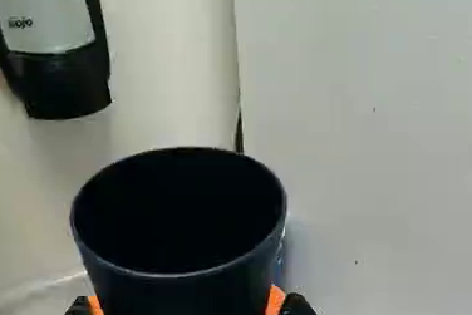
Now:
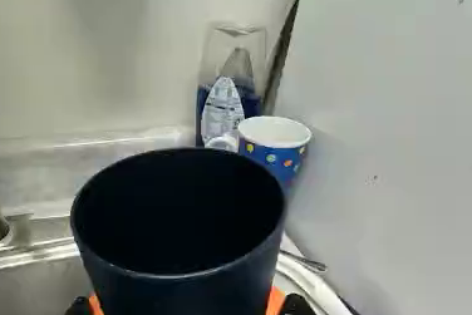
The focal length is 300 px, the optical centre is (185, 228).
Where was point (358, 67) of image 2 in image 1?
[306, 168]
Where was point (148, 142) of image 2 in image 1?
hidden
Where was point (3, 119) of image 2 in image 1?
out of view
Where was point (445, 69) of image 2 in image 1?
[380, 166]
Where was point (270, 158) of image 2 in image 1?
hidden
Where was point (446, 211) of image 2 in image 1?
[433, 292]
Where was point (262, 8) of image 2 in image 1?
[212, 129]
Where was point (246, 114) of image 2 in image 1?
hidden
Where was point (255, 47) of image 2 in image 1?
hidden
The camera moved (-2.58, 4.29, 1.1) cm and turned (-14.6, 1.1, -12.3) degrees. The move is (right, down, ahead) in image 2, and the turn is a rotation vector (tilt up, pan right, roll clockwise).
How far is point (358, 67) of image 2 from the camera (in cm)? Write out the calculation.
Match in image 1: (306, 168)
Lens distortion: small
With the camera's turn undone = (306, 168) rotated by (14.6, -1.1, 12.3) degrees = (328, 114)
Shift in y = 114 - 67 = 47 px
Pixels from centre = 114 - 228 = -114 px
Depth = (focal length * move down - pixels from centre * move ahead) / shift = (300 * 4.29 - (-114) * 1.1) / 47 = (1287 - (-125.4)) / 47 = 1412.4 / 47 = 30.1 cm
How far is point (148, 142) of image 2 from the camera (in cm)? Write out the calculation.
Match in image 1: hidden, so can't triangulate
Estimated depth ≈ 46.6 cm
